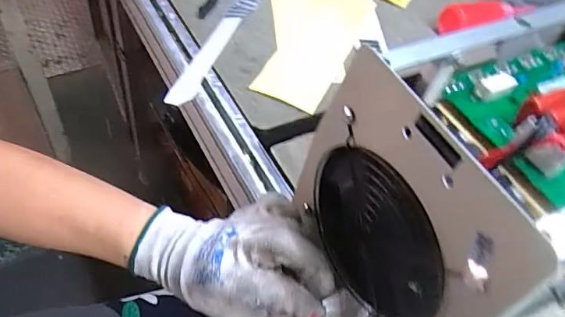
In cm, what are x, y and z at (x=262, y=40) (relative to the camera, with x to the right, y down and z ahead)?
(-3.0, -16.4, 60.7)

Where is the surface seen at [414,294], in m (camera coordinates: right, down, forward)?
(0.073, 0.076, 0.255)

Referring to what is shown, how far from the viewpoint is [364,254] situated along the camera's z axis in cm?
28.8

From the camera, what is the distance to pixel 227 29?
0.602m

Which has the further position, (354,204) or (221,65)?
(221,65)

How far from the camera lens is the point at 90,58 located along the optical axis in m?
1.539

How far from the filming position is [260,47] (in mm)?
597

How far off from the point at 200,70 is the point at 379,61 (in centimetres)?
37.0

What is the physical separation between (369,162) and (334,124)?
33 millimetres

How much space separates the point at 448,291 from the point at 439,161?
0.221ft

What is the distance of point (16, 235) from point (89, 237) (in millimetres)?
62

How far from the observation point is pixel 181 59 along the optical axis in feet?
1.837

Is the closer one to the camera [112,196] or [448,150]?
[448,150]

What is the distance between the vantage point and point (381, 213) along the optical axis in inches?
10.34

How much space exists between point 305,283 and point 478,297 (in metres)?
0.103

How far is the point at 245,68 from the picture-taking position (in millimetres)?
568

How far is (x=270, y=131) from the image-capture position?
1.692 ft

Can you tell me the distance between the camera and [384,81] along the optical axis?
0.741 ft

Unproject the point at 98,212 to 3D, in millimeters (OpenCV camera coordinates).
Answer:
(-145, 42, 329)

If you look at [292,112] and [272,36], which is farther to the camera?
[272,36]

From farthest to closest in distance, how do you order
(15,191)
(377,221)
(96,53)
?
(96,53) → (15,191) → (377,221)

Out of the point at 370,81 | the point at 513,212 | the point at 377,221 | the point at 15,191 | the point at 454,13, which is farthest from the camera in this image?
the point at 454,13

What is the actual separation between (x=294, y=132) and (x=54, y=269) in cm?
93.6
